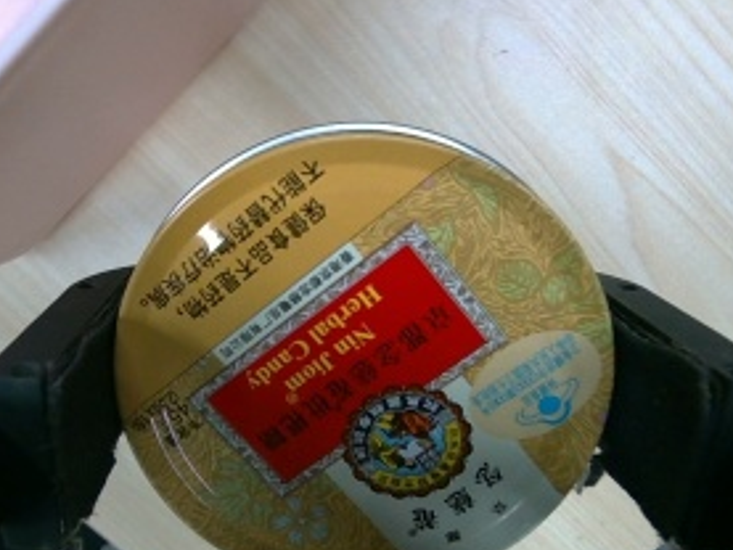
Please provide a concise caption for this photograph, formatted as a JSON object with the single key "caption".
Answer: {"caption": "A round gold tin of Nin Jiom Herbal Candy between two black gripper fingers above a pale wood-grain surface"}
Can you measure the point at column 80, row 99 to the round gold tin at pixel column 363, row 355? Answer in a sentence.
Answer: The distance of the point at column 80, row 99 from the round gold tin at pixel column 363, row 355 is about 95 mm.
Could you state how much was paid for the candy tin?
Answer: The photograph does not reveal its price.
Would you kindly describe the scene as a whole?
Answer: A round, gold-coloured tin with a red label reading "Nin Jiom Herbal Candy" is positioned between two black gripper fingers, and its printed text appears upside down. Beneath it is a pale surface with a wood-grain pattern. Part of a smooth, pale pink object is visible in the upper left corner.
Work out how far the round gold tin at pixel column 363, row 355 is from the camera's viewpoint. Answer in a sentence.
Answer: The distance from the camera to the round gold tin at pixel column 363, row 355 is 69 mm.
